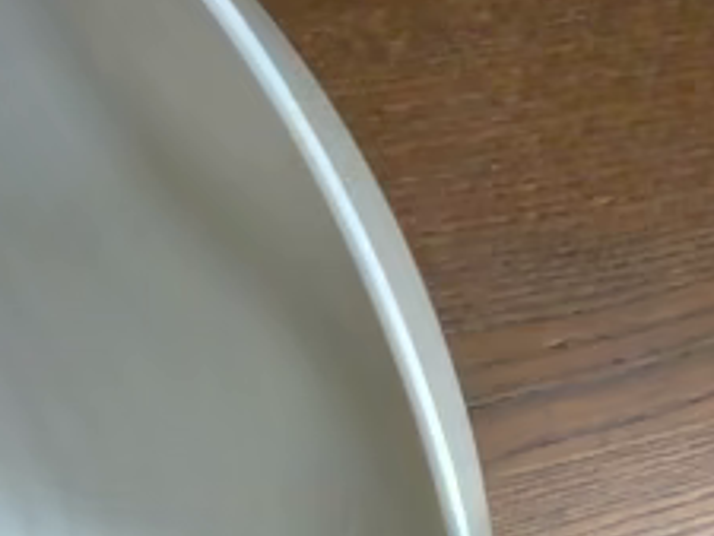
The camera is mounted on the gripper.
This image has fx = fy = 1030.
[request] How much distance separates the camera from pixel (x=563, y=359)?
[reply] 21.4 centimeters
[request] Tell me if pixel (x=575, y=404) is nearer to the camera than 10 centimeters. Answer yes or no.
[reply] No
[request] I'm wondering how far pixel (x=706, y=296) is from pixel (x=563, y=359).
[reply] 3.6 centimeters
[request] What's the length of the vector from pixel (x=671, y=176) to pixel (x=595, y=502)?
[reply] 7.2 centimeters
[request] Pixel (x=528, y=131) or pixel (x=150, y=252): which one is nearer the camera?
[reply] Pixel (x=150, y=252)
[request] Estimate the true distance between pixel (x=528, y=131) and pixel (x=575, y=404).
[reply] 5.9 centimeters
[request] what is distance of pixel (x=595, y=502) to the camera
[reply] 21.4 centimeters
